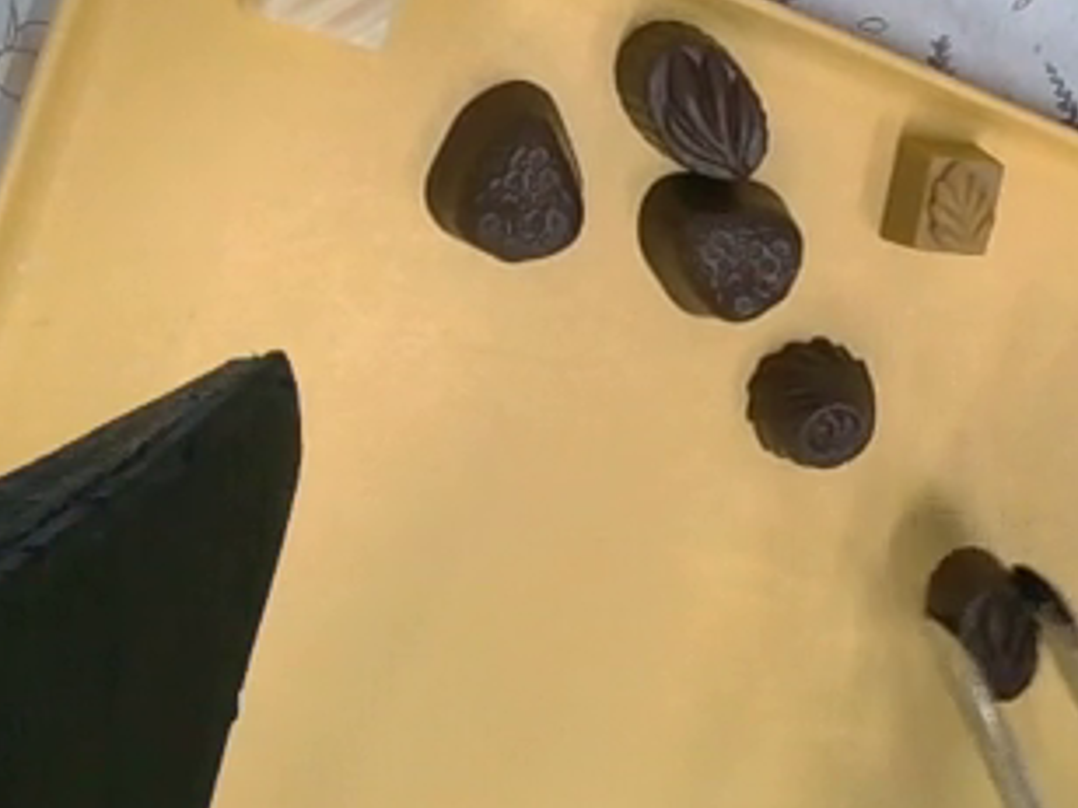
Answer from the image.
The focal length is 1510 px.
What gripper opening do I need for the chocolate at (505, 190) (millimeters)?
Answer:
28 millimeters
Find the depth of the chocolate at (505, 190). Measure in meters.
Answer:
0.287 meters
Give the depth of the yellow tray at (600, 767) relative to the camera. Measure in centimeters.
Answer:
34.3 centimeters
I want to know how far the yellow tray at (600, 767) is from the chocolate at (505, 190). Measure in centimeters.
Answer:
14.3 centimeters
